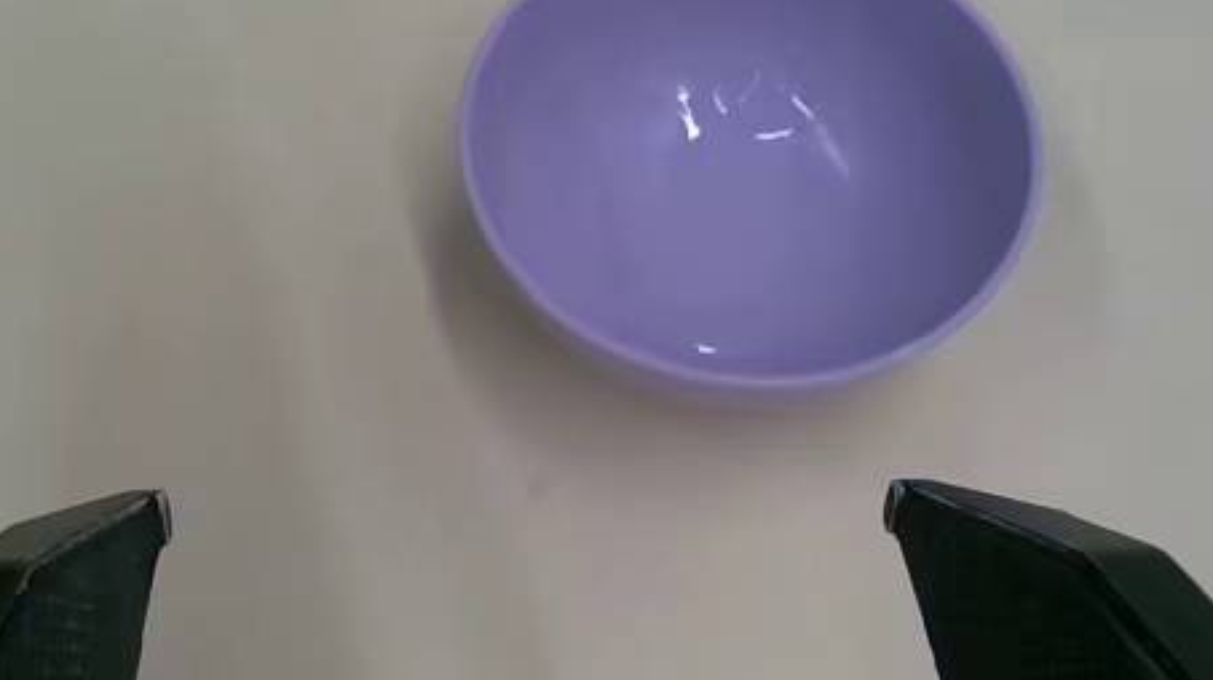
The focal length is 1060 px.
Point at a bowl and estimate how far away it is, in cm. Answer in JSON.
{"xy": [753, 140], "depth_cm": 27.8}
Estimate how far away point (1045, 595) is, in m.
0.077
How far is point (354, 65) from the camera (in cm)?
30.8
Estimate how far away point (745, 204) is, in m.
0.273
